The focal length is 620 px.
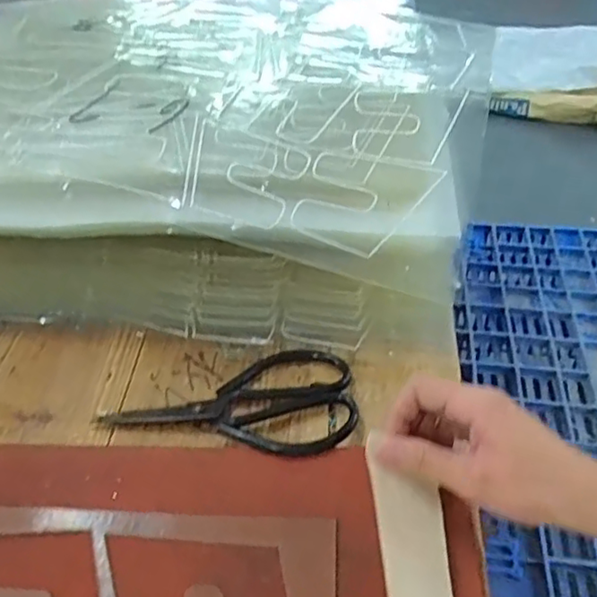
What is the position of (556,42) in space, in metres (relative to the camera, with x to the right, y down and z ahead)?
(0.860, -0.854, 2.072)

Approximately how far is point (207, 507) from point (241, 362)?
128 millimetres

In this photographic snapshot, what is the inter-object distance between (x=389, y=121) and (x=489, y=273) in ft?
1.686

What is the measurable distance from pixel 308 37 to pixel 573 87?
159.8 cm

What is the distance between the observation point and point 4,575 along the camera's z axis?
367mm

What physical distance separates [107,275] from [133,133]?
4.93 inches

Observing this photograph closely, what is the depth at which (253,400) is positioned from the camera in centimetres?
46.5

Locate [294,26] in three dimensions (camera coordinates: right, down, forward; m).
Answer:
(-0.004, -0.277, 0.633)

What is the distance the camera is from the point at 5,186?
0.492 m

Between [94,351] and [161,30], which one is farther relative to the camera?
[161,30]

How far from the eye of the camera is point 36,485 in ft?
1.333

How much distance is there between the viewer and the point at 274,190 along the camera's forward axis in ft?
1.546

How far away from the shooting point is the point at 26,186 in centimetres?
48.9

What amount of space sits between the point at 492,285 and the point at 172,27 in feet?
1.920

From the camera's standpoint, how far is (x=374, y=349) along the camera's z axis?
505 mm

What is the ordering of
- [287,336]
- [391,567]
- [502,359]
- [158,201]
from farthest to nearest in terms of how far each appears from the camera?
[502,359] > [287,336] > [158,201] > [391,567]

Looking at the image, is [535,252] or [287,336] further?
[535,252]

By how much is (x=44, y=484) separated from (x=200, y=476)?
10.1 cm

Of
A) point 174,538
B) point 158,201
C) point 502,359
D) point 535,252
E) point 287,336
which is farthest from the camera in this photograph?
point 535,252

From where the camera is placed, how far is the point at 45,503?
0.399 m

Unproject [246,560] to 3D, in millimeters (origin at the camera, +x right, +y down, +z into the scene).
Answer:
(-31, 158, 374)

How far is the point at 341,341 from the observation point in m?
0.508

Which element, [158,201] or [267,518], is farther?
[158,201]
